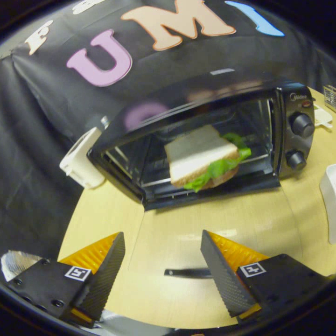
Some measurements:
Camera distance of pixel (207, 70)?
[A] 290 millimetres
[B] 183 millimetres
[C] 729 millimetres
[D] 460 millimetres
D
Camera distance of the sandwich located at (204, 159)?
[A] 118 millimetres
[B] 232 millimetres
B
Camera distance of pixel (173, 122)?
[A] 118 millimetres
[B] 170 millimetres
B
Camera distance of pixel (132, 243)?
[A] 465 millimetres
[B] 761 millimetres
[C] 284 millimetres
C
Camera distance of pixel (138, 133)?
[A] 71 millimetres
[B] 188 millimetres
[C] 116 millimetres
B
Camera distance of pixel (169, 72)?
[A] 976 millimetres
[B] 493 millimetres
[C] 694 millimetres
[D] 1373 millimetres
B
